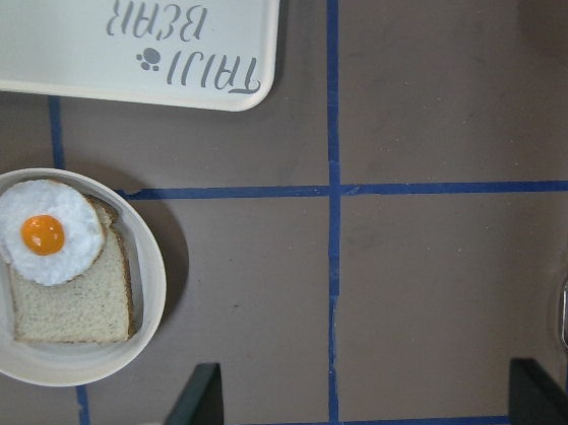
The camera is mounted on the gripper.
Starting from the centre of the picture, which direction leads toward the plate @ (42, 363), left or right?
left
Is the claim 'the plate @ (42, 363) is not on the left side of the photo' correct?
no
